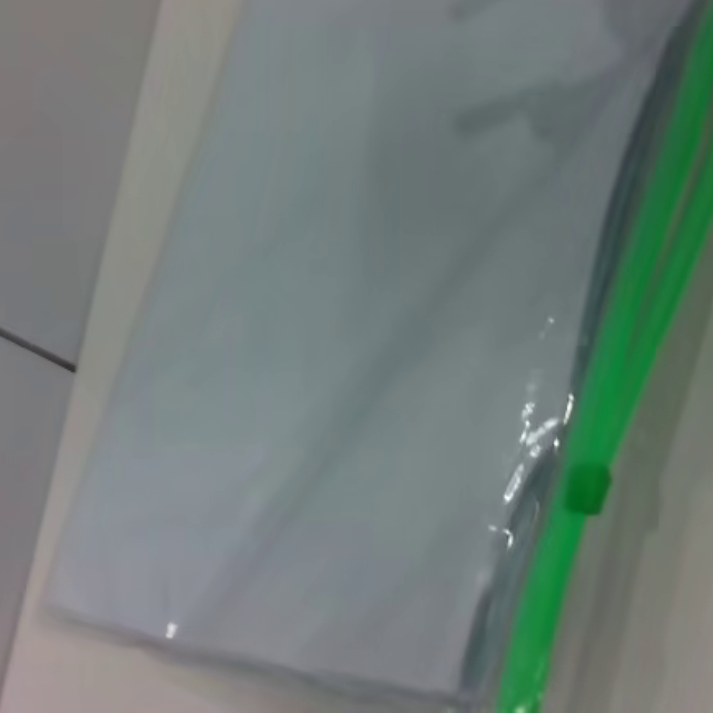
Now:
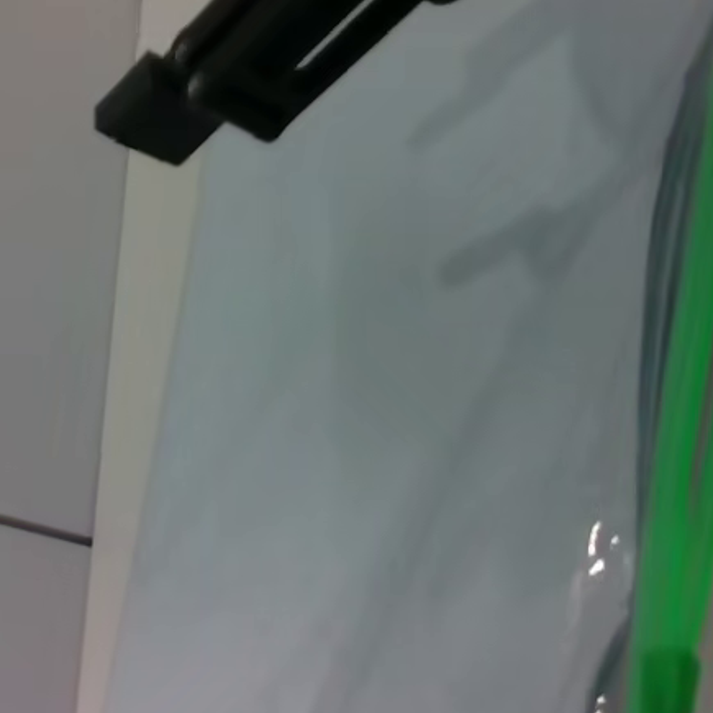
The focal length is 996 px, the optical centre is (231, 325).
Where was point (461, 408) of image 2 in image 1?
[420, 310]
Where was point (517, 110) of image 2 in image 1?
[509, 64]
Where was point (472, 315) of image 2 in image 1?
[442, 234]
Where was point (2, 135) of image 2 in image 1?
[38, 9]
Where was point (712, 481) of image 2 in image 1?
[612, 386]
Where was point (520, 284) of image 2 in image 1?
[487, 213]
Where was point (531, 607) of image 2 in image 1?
[451, 472]
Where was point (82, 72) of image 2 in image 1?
out of view
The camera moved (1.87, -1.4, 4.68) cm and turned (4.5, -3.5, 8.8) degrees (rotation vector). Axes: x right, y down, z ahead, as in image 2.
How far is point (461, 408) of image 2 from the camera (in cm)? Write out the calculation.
Match in image 1: (420, 310)
Lens distortion: small
Without the rotation = (420, 310) rotated by (-4.5, 3.5, -8.8) degrees = (485, 354)
Disparity in y = 354 - 408 = -54 px
Pixels from centre = 354 - 325 = 29 px
Depth = (focal length * move down - pixels from centre * move ahead) / disparity = (996 * (-1.4) - 29 * 4.68) / (-54) = (-1394.4 - 135.72) / (-54) = -1530.12 / (-54) = 28.3 cm
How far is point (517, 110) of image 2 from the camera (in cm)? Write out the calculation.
Match in image 1: (509, 64)
Lens distortion: small
Without the rotation = (509, 64) rotated by (-4.5, 3.5, -8.8) degrees = (532, 98)
Disparity in x = 532 - 517 = 15 px
Pixels from centre = 532 - 231 = 301 px
Depth = (focal length * move right - pixels from centre * move ahead) / disparity = (996 * 1.87 - 301 * 4.68) / 15 = (1862.52 - 1408.68) / 15 = 453.84 / 15 = 30.3 cm
